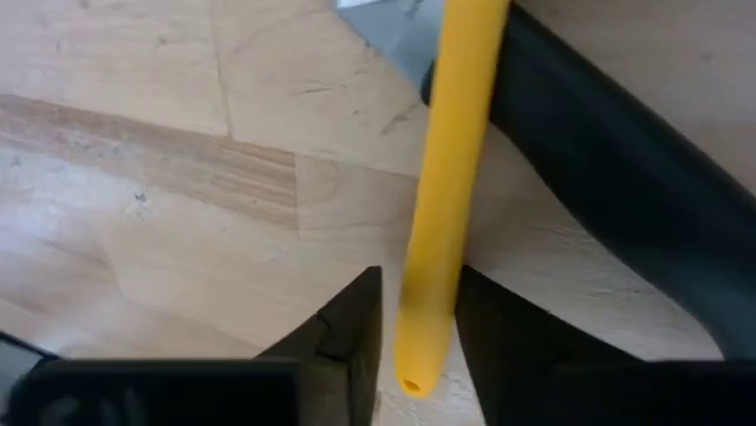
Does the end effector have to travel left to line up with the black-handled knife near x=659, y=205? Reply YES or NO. NO
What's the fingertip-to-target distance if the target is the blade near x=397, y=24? around 2.6 inches
